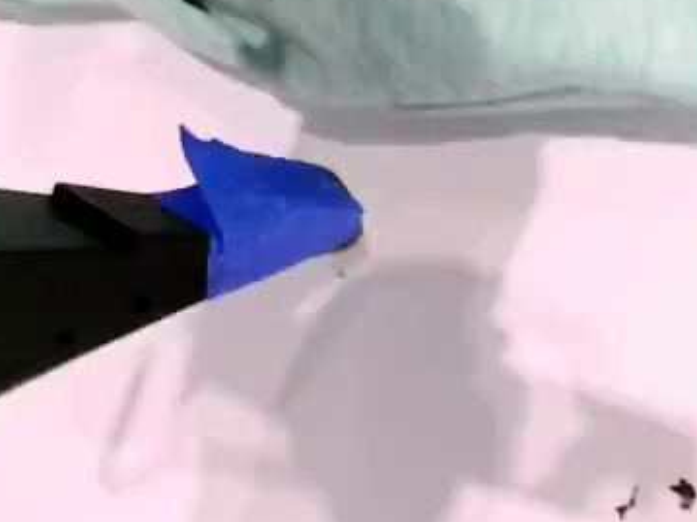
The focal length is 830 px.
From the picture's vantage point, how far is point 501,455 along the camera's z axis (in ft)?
0.41

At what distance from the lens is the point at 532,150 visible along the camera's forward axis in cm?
12.8

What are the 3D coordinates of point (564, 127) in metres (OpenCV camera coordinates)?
(0.033, -0.023, 0.126)

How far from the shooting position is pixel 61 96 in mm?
198

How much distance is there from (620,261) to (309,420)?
2.38 inches

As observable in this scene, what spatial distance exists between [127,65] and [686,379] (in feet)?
0.45

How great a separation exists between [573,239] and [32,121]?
0.450ft

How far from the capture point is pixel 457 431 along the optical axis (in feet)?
0.42

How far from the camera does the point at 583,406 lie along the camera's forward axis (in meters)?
0.12

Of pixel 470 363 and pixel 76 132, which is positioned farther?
pixel 76 132

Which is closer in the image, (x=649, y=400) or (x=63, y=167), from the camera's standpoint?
(x=649, y=400)

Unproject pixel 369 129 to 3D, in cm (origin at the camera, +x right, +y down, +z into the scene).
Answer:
(0.4, -2.6, 14.7)

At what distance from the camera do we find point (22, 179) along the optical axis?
7.82 inches

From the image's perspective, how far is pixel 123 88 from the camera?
0.19 meters

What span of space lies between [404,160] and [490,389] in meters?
0.04

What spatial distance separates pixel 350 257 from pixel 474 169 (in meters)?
0.03

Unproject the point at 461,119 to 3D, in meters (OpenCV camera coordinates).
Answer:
(0.019, -0.026, 0.137)

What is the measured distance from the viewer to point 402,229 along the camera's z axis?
139 millimetres

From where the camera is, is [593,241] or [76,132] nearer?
[593,241]

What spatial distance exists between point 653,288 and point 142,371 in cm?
10.0

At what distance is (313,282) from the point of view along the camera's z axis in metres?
0.15
